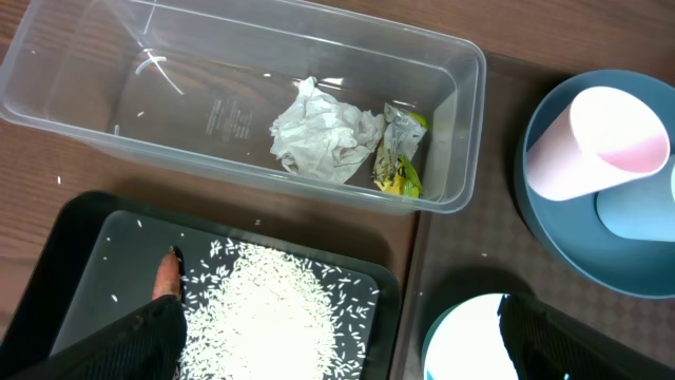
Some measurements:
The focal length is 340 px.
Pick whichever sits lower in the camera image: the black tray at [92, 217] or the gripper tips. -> The gripper tips are lower in the camera image.
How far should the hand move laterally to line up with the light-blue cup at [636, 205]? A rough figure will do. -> 10 in to the right.
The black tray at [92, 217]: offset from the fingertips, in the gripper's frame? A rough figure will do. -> It's 8 in to the left, 3 in down and 7 in forward in the gripper's frame.
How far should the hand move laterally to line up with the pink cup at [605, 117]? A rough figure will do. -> 8 in to the right.
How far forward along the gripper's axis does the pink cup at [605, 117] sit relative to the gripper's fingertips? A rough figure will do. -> 8 in forward.
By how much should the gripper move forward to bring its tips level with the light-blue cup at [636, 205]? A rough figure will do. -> 7 in in the pointing direction.
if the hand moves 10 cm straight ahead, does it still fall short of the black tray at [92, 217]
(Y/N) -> Y.
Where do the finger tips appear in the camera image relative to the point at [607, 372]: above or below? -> The finger tips appear above the point at [607, 372] in the camera image.
